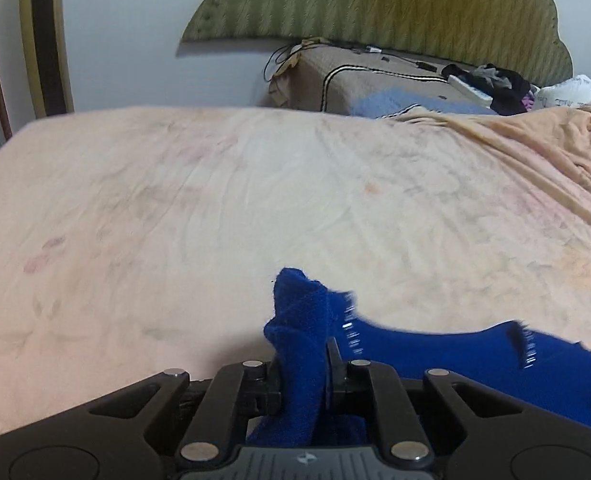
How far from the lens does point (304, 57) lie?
3.533ft

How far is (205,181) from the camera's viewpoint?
39.6 cm

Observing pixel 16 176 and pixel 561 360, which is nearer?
pixel 561 360

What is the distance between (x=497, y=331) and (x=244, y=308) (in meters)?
0.227

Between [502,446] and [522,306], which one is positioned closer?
[502,446]

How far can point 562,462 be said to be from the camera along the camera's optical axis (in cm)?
4.2

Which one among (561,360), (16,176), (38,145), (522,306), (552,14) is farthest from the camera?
(552,14)

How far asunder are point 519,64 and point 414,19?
70.2cm

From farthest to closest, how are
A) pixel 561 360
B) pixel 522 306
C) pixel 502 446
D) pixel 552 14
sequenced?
pixel 552 14
pixel 522 306
pixel 561 360
pixel 502 446

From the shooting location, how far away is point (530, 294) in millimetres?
323

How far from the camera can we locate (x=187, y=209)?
1.174 feet

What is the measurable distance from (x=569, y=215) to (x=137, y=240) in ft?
1.977

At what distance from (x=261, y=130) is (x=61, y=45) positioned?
78.6 centimetres

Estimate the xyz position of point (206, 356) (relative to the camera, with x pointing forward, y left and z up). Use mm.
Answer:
(242, 64, -83)

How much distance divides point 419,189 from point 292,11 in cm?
99.6

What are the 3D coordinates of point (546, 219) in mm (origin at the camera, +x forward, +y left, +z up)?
(436, -371, 37)

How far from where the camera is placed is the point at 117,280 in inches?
11.01

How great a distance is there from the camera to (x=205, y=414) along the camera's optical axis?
7.0 centimetres

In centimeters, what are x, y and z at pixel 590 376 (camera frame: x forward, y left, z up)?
(23.5, -28.2, -12.6)

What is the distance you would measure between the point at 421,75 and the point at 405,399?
3.911ft

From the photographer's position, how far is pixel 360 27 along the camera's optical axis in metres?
1.173

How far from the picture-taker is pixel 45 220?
1.056ft

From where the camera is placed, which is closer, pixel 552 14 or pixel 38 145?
pixel 38 145
